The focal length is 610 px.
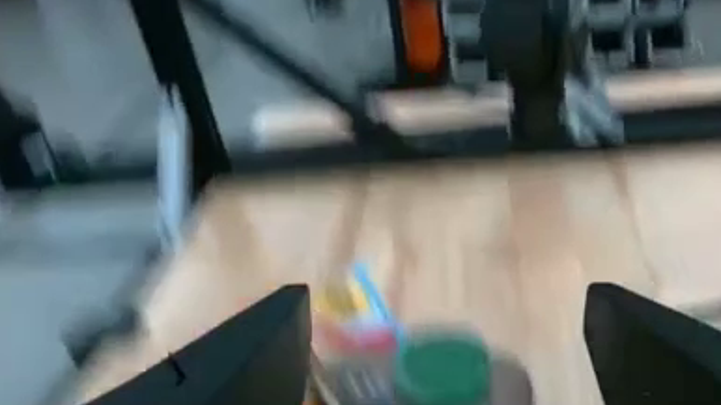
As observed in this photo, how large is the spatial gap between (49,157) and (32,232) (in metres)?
1.930

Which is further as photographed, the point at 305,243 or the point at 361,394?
the point at 305,243

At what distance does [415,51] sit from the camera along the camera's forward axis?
2.674 metres

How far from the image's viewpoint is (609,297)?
3.76 inches

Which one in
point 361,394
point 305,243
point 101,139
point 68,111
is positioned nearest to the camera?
point 361,394

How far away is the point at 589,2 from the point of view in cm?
206.7

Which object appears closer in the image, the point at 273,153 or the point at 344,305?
the point at 344,305

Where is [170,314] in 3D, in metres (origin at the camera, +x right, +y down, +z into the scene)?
(-0.157, 0.093, 0.509)

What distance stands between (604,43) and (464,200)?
1796mm

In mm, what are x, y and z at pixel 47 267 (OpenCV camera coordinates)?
(-1105, 232, 2177)

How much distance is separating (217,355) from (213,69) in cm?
374.7

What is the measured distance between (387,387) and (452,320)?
145mm

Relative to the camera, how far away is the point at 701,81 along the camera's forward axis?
688 millimetres

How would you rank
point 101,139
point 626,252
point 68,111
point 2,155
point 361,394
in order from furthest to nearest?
1. point 68,111
2. point 101,139
3. point 2,155
4. point 626,252
5. point 361,394

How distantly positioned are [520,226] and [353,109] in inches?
8.22

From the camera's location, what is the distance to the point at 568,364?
387mm

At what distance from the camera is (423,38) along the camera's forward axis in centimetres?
262.9

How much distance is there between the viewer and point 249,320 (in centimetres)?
8.8

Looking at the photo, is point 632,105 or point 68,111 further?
point 68,111

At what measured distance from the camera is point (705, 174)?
0.539m

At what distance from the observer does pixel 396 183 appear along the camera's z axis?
24.64 inches

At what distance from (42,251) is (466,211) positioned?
7.083ft

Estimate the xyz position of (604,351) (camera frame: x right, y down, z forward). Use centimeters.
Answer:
(4.0, 2.4, 9.6)
